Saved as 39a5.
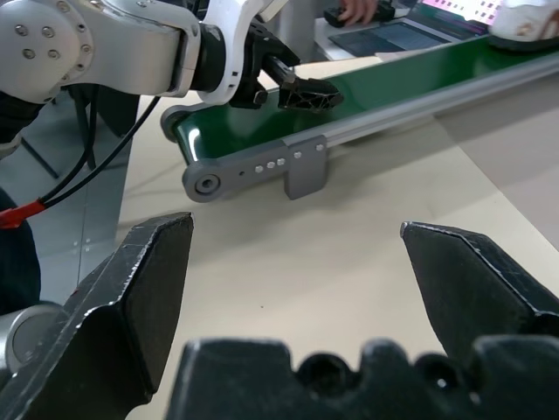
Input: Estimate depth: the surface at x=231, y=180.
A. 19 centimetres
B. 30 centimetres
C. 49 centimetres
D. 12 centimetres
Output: B
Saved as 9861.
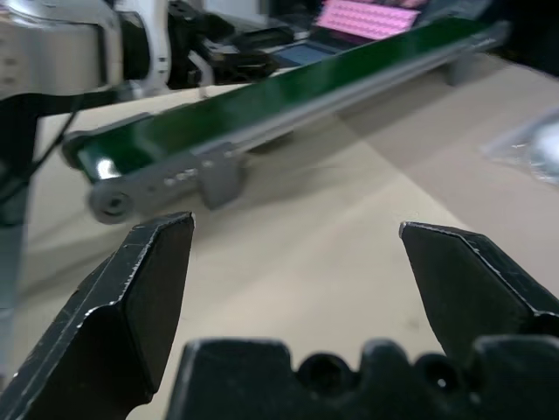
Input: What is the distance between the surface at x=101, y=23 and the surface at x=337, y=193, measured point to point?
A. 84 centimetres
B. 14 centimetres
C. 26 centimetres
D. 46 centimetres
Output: C
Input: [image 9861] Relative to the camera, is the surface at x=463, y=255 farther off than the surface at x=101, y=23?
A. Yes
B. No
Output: B
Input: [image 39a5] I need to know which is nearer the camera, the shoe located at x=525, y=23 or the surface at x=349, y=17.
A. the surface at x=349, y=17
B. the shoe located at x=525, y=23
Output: B
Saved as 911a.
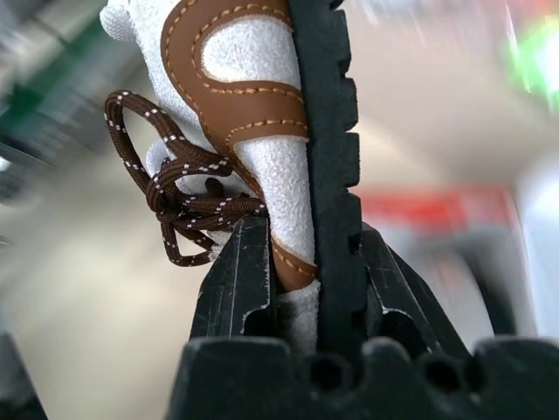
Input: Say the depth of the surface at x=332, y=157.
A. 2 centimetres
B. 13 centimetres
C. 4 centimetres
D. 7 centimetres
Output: D
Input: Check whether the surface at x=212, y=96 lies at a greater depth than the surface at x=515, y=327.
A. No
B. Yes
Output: A
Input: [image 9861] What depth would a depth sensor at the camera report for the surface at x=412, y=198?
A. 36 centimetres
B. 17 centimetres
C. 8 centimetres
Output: A
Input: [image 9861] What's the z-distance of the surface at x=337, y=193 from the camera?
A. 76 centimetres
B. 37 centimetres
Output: B
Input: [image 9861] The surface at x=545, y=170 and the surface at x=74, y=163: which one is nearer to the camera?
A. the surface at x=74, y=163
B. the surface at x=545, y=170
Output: A
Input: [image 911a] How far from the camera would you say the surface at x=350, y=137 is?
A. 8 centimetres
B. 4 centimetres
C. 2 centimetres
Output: A
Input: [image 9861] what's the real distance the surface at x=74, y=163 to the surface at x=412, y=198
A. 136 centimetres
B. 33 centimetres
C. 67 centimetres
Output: B
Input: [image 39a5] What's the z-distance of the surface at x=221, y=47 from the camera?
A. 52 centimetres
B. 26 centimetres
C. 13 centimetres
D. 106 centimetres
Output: B
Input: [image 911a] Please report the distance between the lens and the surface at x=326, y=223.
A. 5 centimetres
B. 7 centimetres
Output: B
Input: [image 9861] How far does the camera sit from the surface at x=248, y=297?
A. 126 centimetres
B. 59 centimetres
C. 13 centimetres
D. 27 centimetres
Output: D
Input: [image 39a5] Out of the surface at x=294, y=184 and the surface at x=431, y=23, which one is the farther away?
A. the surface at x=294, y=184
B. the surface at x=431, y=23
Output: B
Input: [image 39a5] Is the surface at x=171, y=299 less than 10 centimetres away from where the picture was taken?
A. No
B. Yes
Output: B
